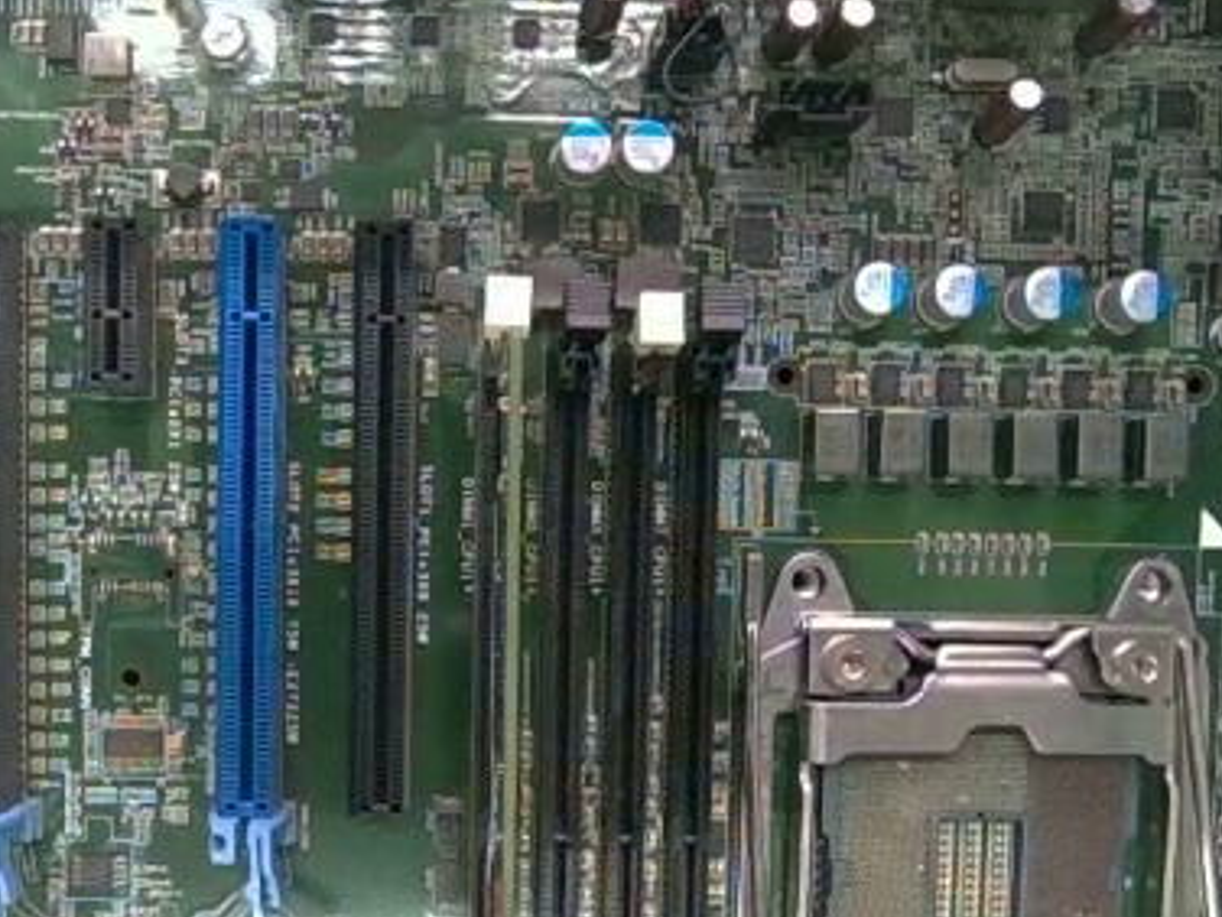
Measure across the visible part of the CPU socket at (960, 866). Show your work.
Actual span ≈ 7.6 cm
Opposite edges: (740, 858), (1218, 876)
Apparent span = sqrt((1218 - 740)^2 + (876 - 858)^2) = 478 px
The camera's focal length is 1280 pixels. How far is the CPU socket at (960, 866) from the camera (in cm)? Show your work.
Distance = focal length * actual span / apparent span = 1280 * 7.6 / 478 = 20.4 cm
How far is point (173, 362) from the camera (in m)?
0.201
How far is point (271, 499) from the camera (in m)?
0.198
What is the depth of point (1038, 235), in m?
0.203
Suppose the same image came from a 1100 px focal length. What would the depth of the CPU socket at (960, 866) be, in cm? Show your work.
Distance = focal length * actual span / apparent span = 1100 * 7.6 / 478 = 17.5 cm
